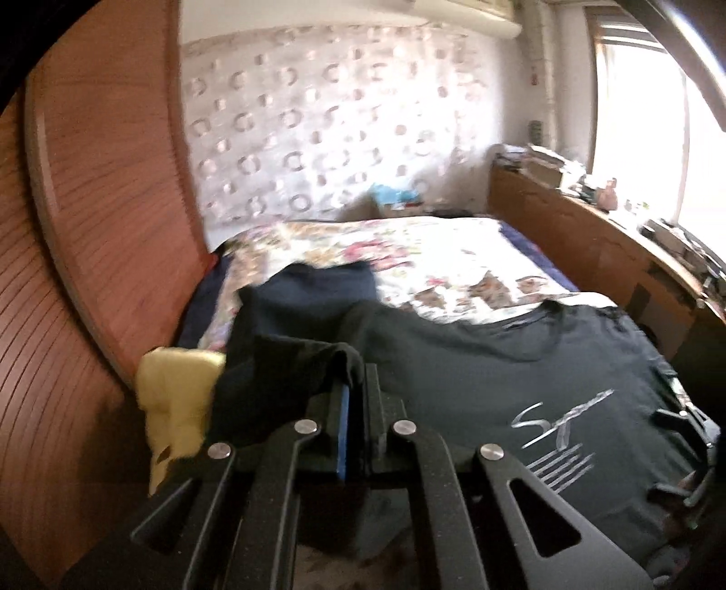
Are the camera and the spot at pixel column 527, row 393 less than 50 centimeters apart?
yes
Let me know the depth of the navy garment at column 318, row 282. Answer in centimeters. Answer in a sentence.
The navy garment at column 318, row 282 is at a depth of 31.1 centimeters.
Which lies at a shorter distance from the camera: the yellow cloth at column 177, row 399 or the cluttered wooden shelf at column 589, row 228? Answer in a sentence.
The yellow cloth at column 177, row 399 and the cluttered wooden shelf at column 589, row 228 differ in depth, and the closer of them is the yellow cloth.
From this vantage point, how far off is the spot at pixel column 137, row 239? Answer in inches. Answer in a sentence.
From where the picture was taken, the spot at pixel column 137, row 239 is about 22.6 inches away.
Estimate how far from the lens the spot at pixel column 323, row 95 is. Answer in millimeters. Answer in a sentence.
The spot at pixel column 323, row 95 has a depth from the camera of 1500 millimeters.
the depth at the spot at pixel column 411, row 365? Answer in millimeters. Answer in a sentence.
The spot at pixel column 411, row 365 sits 233 millimeters from the camera.
